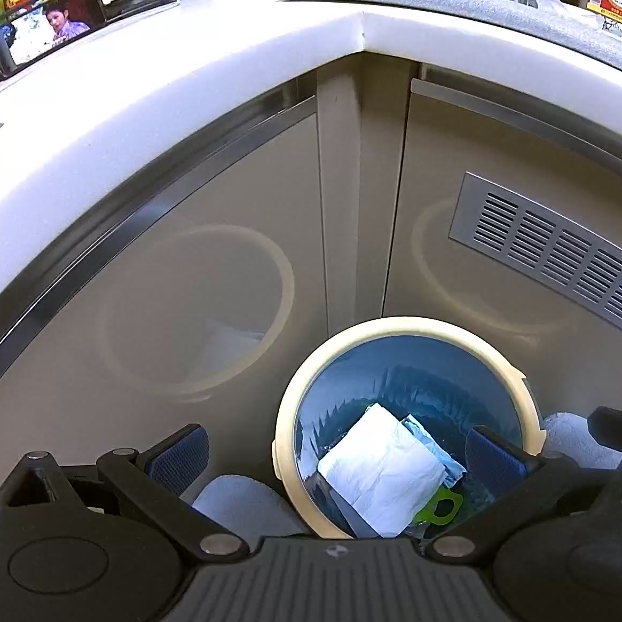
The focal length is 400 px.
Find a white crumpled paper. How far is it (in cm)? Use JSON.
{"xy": [383, 472], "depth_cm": 55.0}
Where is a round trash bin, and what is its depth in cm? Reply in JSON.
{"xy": [521, 381], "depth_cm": 42.7}
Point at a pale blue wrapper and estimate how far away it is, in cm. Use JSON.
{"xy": [432, 446], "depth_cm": 59.2}
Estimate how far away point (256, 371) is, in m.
0.399
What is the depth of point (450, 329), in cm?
46.2
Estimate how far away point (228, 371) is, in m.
0.349
